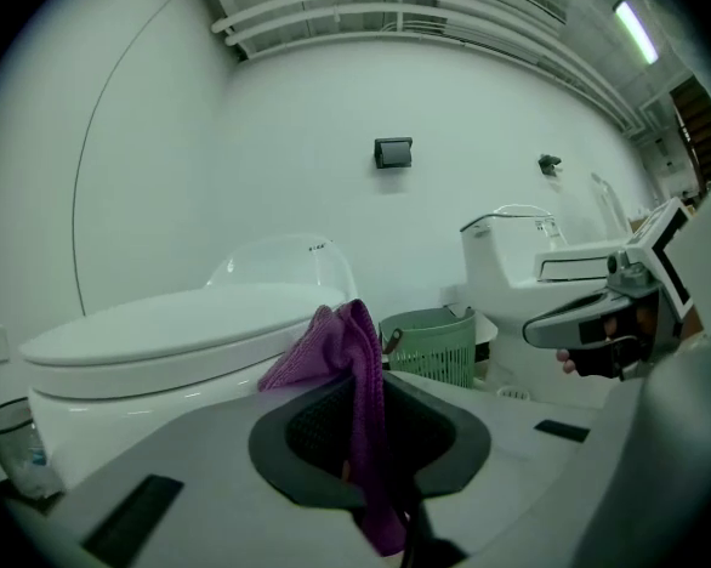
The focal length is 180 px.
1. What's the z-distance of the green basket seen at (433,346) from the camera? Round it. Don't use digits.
Forty-eight centimetres.
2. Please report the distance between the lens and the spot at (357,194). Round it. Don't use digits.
Eighty-four centimetres.
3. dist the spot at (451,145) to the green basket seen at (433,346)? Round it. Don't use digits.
One hundred nine centimetres.
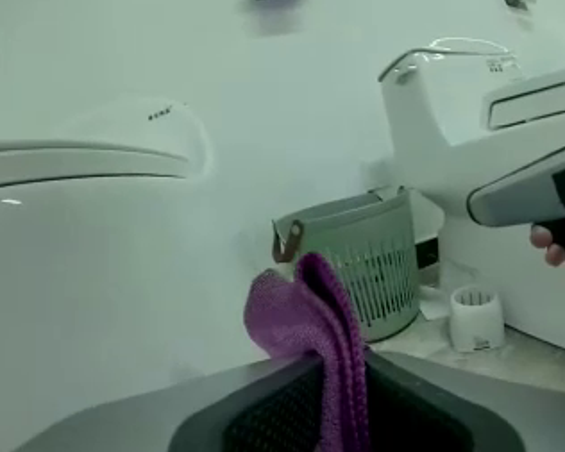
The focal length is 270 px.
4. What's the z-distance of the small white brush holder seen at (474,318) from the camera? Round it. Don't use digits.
Forty-one centimetres.
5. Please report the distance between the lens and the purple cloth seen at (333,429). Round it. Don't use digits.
Nine centimetres.
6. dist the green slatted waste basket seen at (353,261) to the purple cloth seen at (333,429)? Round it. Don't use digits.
Forty-seven centimetres.
